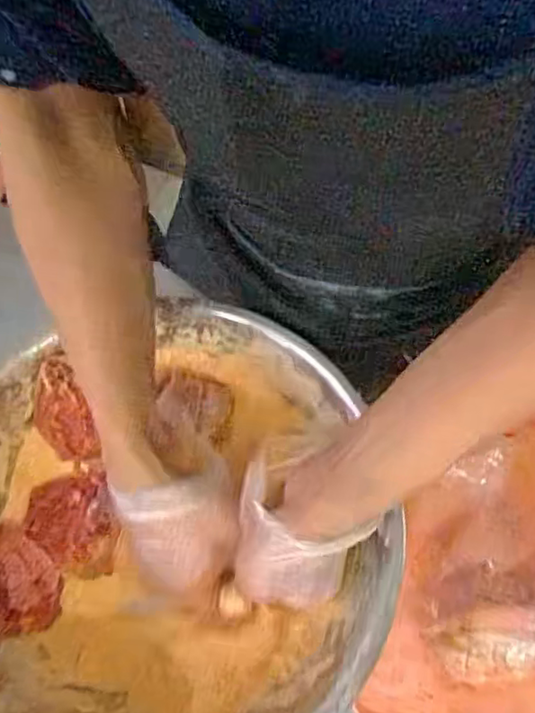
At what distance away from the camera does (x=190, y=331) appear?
50.4 centimetres

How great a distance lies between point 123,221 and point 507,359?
248 millimetres

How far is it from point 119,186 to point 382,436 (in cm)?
22.5

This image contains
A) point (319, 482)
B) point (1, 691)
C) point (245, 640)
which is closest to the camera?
point (319, 482)

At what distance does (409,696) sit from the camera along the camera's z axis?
0.483 m

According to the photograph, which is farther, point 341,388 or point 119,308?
point 341,388

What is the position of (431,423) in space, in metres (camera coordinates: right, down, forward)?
(0.097, 0.041, 0.347)

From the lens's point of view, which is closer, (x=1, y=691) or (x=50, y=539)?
(x=1, y=691)

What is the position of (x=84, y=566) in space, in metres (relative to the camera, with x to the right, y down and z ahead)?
(-0.155, 0.180, 0.500)

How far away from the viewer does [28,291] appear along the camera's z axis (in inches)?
40.07

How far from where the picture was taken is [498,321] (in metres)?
0.335

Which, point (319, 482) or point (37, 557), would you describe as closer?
point (319, 482)

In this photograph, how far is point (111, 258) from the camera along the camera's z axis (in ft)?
1.265

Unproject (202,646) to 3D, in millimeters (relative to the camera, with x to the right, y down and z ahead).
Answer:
(-55, 248, 495)

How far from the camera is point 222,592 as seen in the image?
0.427m

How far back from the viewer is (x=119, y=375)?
1.277 feet

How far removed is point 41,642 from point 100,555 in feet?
0.272

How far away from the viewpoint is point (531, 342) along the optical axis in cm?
32.2

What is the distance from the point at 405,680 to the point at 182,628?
19.7cm

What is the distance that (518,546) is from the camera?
16.93 inches

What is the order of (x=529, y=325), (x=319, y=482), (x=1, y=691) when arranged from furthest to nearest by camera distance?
1. (x=1, y=691)
2. (x=319, y=482)
3. (x=529, y=325)

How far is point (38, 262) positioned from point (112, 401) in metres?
0.095

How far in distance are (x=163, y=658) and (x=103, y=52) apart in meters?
0.448
